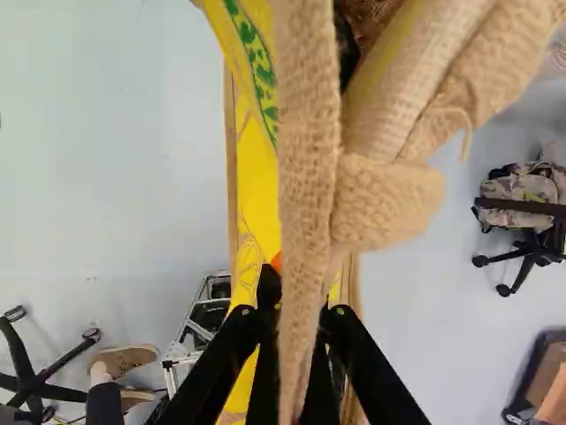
Measured from the camera, the spot at column 162, row 274 is one hundred four centimetres away.
For the spot at column 428, row 258 versus the spot at column 499, row 387, closer to the camera is the spot at column 428, row 258.
Taking the spot at column 128, row 397 as the reference, the spot at column 506, row 150 is farther away by nineteen centimetres.
The spot at column 190, row 284 appears at a camera distance of one hundred seven centimetres.
Seen from the camera, the spot at column 110, row 74 lies at a depth of eighty-four centimetres.
